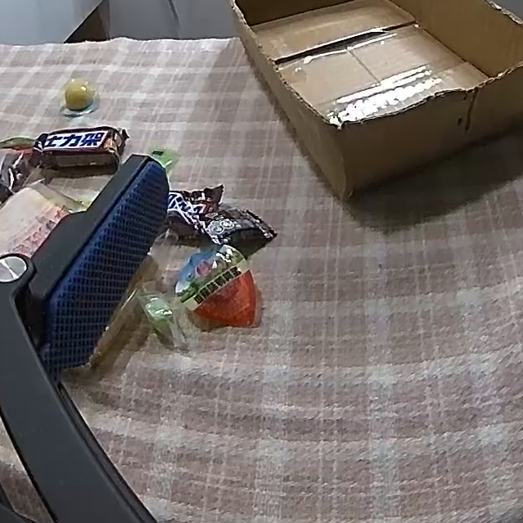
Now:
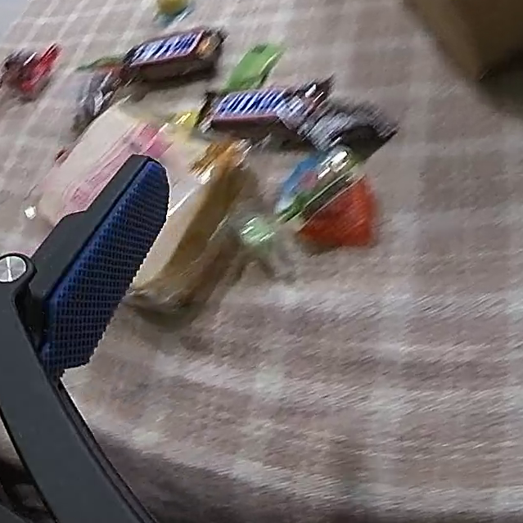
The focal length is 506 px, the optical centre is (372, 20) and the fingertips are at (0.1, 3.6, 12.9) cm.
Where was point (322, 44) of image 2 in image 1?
[214, 156]
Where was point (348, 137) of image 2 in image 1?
[236, 237]
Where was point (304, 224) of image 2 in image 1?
[198, 305]
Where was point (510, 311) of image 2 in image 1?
[371, 381]
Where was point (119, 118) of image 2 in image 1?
[35, 198]
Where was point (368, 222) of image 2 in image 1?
[252, 307]
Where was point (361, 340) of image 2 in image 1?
[247, 400]
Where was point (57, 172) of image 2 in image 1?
out of view
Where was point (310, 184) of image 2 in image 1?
[204, 273]
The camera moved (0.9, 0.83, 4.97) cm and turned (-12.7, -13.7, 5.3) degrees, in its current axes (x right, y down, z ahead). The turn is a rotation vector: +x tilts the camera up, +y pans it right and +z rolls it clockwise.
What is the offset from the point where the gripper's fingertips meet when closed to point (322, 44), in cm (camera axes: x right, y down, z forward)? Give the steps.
Same point in image 1: (214, 156)
Lens distortion: too large to triangulate
Depth: about 30.8 cm
Right of the camera = (x - centre x) * depth / focal length = (322 - 372) * 30.8 / 506 = -3.0 cm
Down from the camera = (y - centre y) * depth / focal length = (44 - 20) * 30.8 / 506 = 1.5 cm
Offset = (right, down, depth) - fingertips = (-3.0, 1.5, 30.8) - (0.1, 3.6, 12.9) = (-3.1, -2.1, 17.9) cm
Is that point where the fingertips would close? no
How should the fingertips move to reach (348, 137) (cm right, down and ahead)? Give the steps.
Same point in image 1: (236, 237)
Lens distortion: too large to triangulate
Depth: about 22.9 cm
Right of the camera = (x - centre x) * depth / focal length = (348 - 372) * 22.9 / 506 = -1.1 cm
Down from the camera = (y - centre y) * depth / focal length = (137 - 20) * 22.9 / 506 = 5.3 cm
Offset = (right, down, depth) - fingertips = (-1.1, 5.3, 22.9) - (0.1, 3.6, 12.9) = (-1.2, 1.7, 10.0) cm
Is that point where the fingertips would close? no
